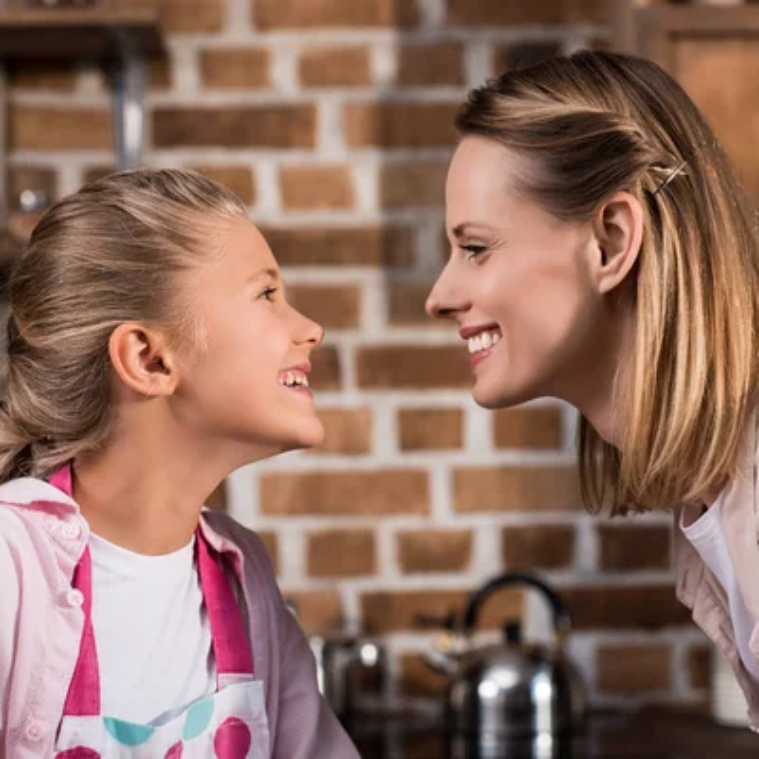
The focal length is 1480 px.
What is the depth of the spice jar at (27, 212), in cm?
215.6
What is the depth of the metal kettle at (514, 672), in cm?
205.3
